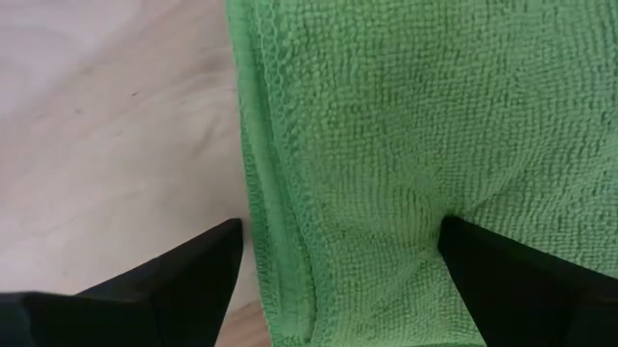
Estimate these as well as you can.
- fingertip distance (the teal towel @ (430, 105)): 5 cm
